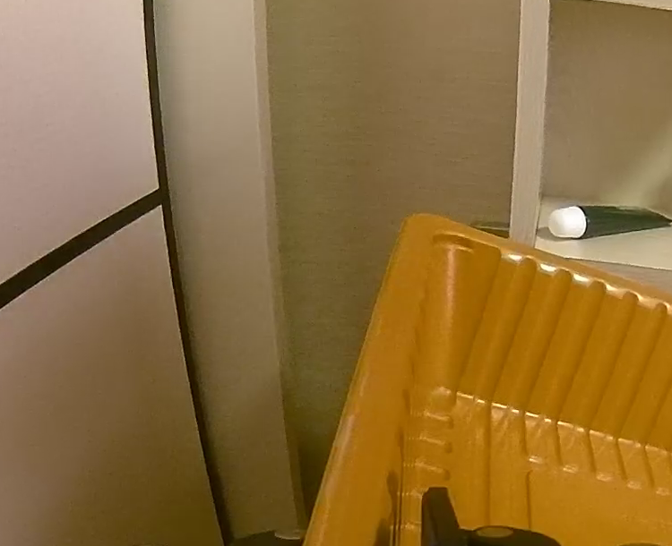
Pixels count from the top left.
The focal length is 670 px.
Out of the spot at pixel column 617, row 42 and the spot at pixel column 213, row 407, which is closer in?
The spot at pixel column 617, row 42

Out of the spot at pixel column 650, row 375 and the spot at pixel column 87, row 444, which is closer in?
The spot at pixel column 650, row 375

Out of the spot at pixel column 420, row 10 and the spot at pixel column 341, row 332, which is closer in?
The spot at pixel column 420, row 10

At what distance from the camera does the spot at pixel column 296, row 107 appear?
Roughly 404 mm

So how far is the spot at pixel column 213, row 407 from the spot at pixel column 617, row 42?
Roughly 356 mm

